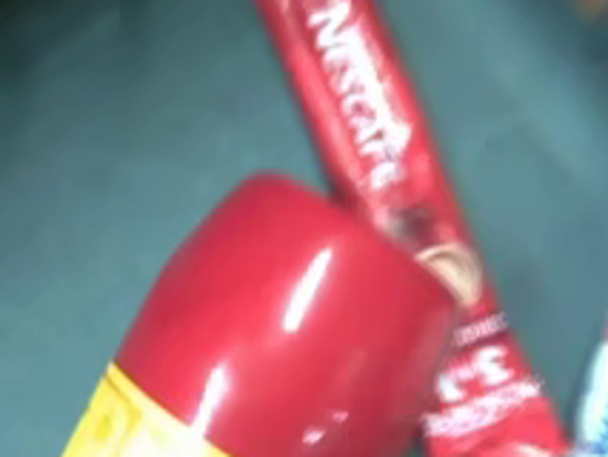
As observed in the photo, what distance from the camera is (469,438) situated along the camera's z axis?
0.719 ft

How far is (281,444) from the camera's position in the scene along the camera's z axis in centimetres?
15.4

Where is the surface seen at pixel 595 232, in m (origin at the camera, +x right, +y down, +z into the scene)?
(0.074, 0.001, 0.238)

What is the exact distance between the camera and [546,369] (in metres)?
0.235

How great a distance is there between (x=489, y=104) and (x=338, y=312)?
10.5cm

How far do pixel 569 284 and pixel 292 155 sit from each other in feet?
0.257

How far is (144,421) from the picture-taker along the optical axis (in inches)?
6.22

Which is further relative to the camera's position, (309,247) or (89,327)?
(89,327)

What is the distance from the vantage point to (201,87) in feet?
0.779

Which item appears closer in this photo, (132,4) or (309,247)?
(309,247)

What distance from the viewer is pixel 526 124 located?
24.0 centimetres

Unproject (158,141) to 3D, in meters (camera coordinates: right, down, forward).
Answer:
(-0.036, -0.021, 0.235)

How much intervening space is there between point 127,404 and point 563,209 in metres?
0.130

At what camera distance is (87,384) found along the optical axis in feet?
0.734

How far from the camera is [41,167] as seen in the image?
0.230 metres

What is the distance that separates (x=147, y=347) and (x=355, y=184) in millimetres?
79

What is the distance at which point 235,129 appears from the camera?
237 mm

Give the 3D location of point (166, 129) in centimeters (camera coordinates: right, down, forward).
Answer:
(-3.4, -2.4, 23.5)

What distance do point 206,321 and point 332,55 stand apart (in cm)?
9.4

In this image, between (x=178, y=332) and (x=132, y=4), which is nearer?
(x=178, y=332)

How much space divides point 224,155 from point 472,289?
0.070 meters
